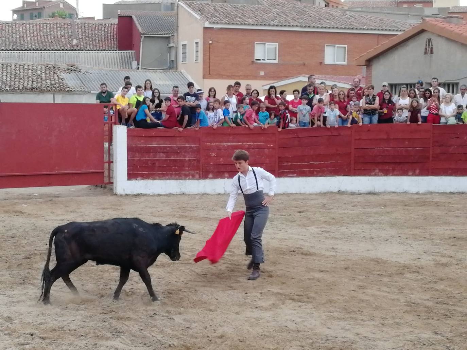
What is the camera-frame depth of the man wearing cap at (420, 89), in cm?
1471.1
